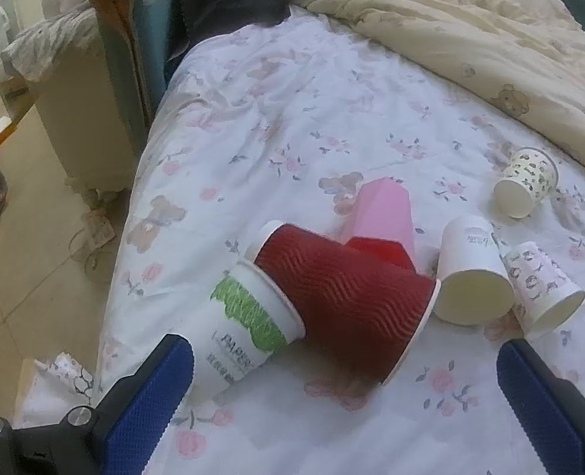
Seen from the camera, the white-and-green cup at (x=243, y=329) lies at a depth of 0.220 metres.
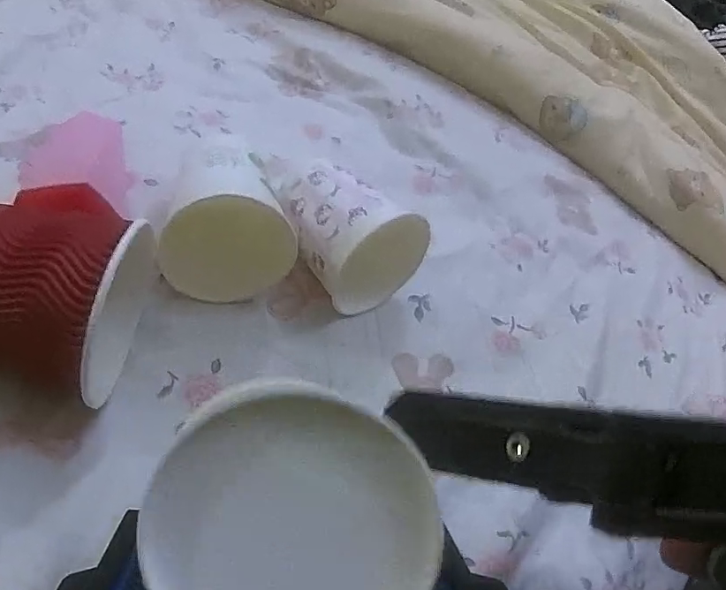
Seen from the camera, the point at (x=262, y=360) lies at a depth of 0.278 metres.
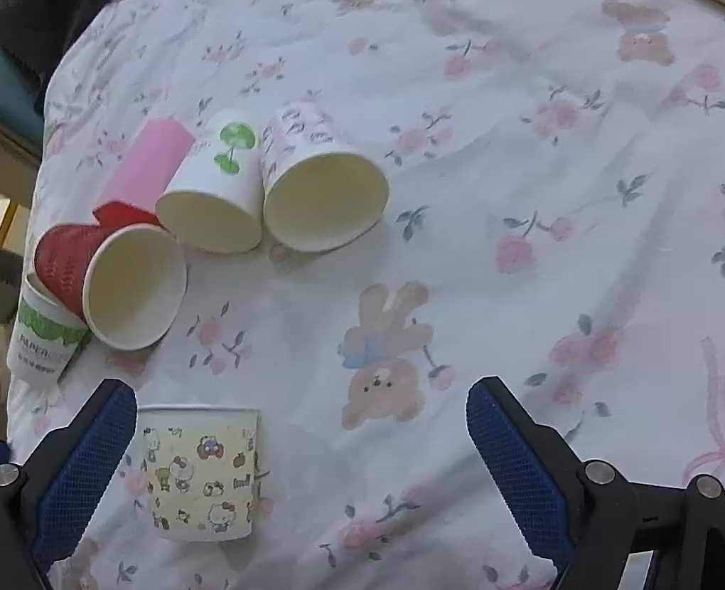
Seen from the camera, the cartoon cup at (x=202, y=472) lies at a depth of 0.192 metres.
